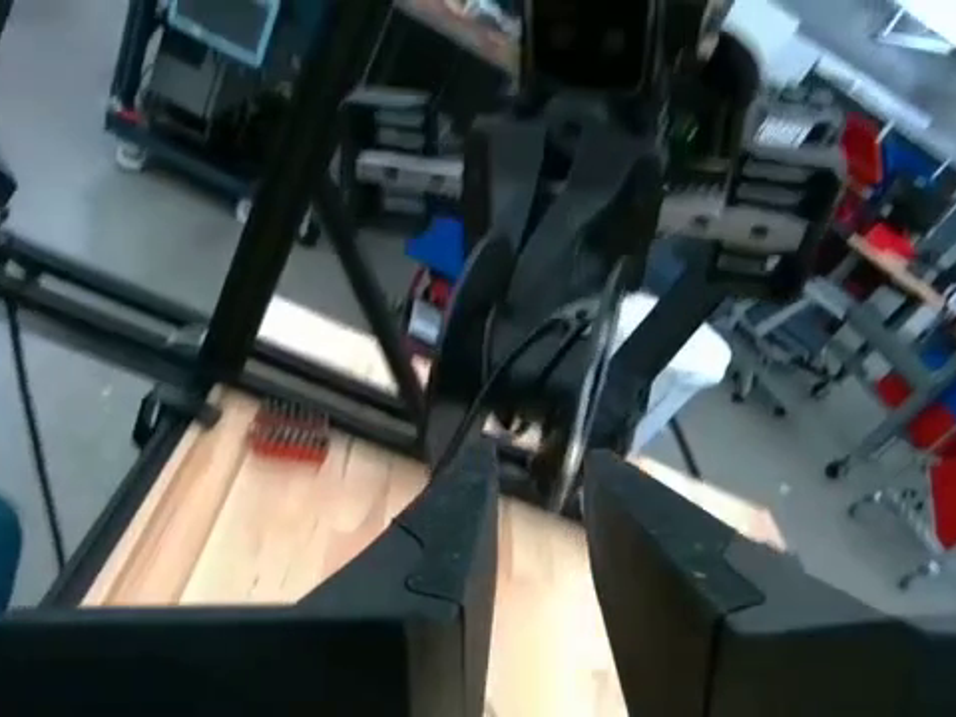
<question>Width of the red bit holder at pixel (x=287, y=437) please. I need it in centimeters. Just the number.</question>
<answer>6.8</answer>
